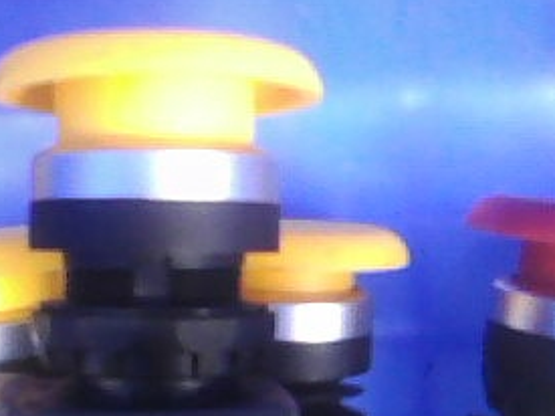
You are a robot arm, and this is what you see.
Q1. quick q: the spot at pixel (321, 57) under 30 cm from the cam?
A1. yes

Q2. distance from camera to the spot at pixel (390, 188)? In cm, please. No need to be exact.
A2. 17 cm

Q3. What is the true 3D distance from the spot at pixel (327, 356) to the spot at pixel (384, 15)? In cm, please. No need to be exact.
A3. 6 cm

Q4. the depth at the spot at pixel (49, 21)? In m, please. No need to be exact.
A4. 0.17 m

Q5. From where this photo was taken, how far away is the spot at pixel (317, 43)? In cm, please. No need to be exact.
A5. 17 cm

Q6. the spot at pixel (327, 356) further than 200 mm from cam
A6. no

